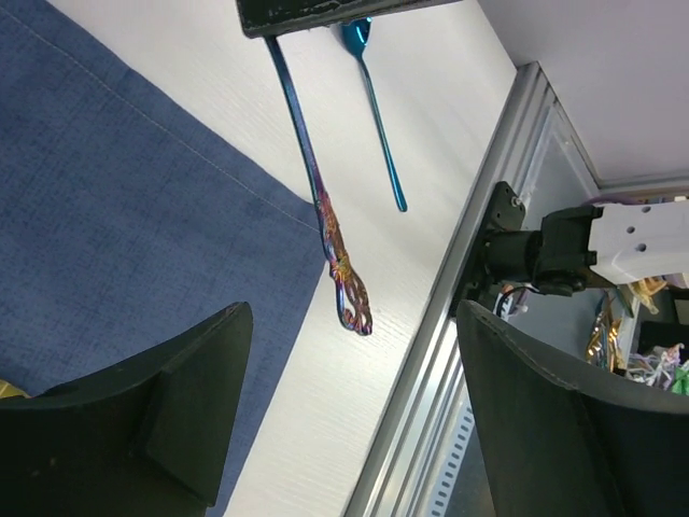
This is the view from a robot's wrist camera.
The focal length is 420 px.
Input: Would a move to the left bring the gripper in line with the cloth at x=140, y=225? Write 1 for yes and 0 for no.
Output: 1
Input: Do you know how far the fingertips are from the blue spoon? Round it.
Output: Approximately 32 centimeters.
Input: Going 20 centimeters along the direction the fingers point: short of the cloth still? Write 1 for yes and 0 for no.
Output: 0
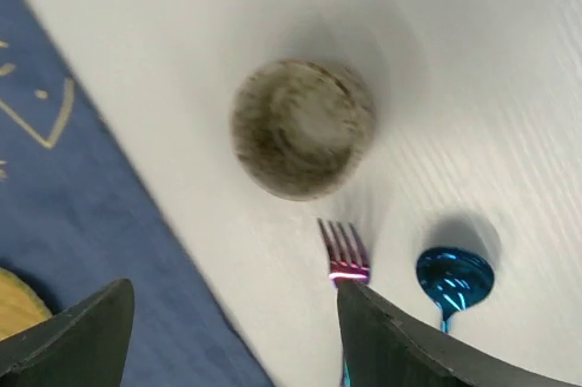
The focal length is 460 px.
Input: Would a move to the left bring the gripper in line with the shiny blue spoon? Write 1 for yes and 0 for no.
Output: 0
Input: Do you know how far the fingertips are from the fork? Round it.
Output: Approximately 15 centimeters.
Input: Going 10 centimeters along the direction the fingers point: short of the shiny blue spoon still? Write 1 for yes and 0 for no.
Output: 0
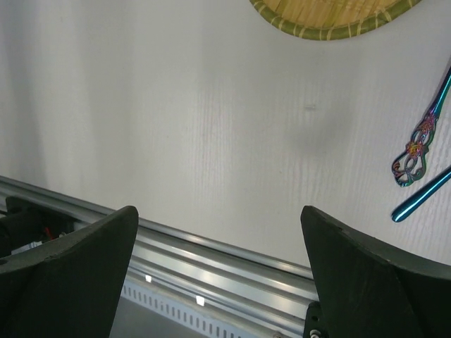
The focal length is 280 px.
Input: Would a move to the left bring the gripper in line with the iridescent fork? Write 1 for yes and 0 for no.
Output: 0
Input: Going 6 centimeters along the direction the fingers point: short of the iridescent fork still? Write 1 for yes and 0 for no.
Output: 1
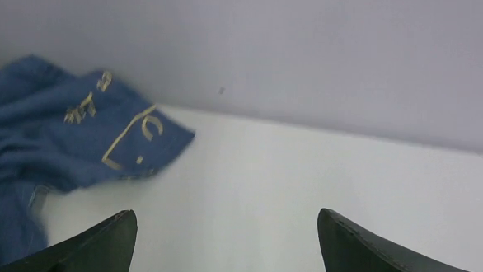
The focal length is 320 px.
Input: Would a move to the left bring the gripper in line with the cloth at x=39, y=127? Write 1 for yes and 0 for no.
Output: 1
Input: Going 40 centimeters along the direction the fingers point: short of the cloth still? Write 1 for yes and 0 for no.
Output: 0
